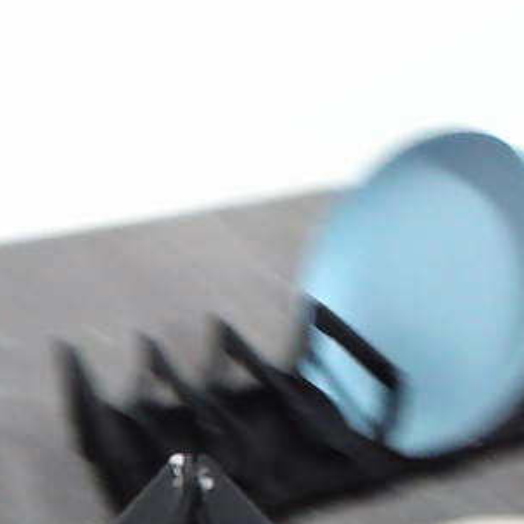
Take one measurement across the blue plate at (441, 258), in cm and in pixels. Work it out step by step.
Real span ≈ 18.1 cm
Opposite edges: (384, 165), (519, 404)
Span in pixels = √((519 − 384)² + (404 − 165)²) = 274 px
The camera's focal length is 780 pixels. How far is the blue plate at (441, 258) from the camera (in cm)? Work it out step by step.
Depth = focal length × real span / span in pixels = 780 × 18.1 / 274 = 51.5 cm
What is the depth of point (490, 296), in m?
0.45
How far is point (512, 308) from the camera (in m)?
0.43
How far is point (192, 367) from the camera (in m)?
0.59
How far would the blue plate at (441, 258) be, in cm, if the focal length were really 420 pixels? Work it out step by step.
Depth = focal length × real span / span in pixels = 420 × 18.1 / 274 = 27.7 cm
